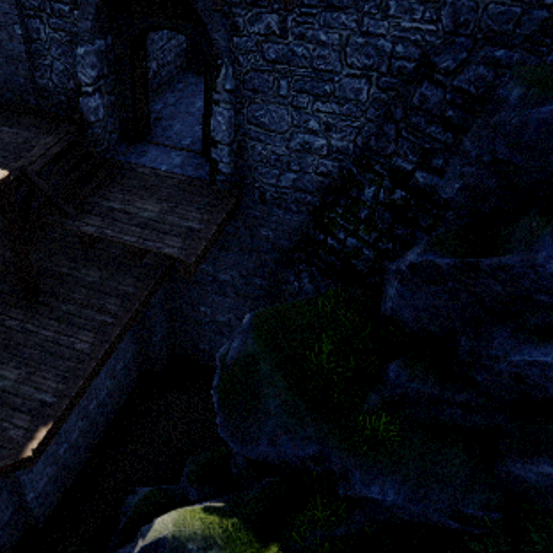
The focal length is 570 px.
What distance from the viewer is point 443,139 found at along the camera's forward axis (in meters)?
11.2

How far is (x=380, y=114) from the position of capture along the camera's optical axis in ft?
39.3

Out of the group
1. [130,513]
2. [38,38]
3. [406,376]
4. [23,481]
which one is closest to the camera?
[406,376]

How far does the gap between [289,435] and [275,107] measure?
6.62 meters

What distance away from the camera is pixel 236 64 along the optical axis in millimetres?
12172

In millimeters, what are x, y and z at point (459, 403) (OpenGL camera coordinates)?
(3046, -2215, -9972)

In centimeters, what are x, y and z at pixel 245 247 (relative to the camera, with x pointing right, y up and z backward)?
(-86, 64, -1452)

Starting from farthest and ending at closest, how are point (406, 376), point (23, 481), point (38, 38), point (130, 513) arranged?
point (38, 38) → point (130, 513) → point (23, 481) → point (406, 376)

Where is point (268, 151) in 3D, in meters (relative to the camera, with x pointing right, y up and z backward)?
(-0.28, 2.57, -13.04)

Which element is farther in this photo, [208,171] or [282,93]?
[208,171]

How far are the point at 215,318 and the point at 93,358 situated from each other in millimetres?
4856

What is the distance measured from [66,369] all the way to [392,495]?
7099 mm

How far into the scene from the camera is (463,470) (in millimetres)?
9786

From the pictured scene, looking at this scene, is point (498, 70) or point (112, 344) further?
point (112, 344)

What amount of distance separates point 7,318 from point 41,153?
381 centimetres

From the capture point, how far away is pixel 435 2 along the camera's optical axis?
35.3 ft

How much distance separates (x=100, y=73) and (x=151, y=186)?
8.77ft

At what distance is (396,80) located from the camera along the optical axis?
11.6 m

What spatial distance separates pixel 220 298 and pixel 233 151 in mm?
4230

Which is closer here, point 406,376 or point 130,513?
point 406,376

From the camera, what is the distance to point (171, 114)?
16214mm

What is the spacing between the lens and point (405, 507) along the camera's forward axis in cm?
975

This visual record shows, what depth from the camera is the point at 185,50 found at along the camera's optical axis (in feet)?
59.5
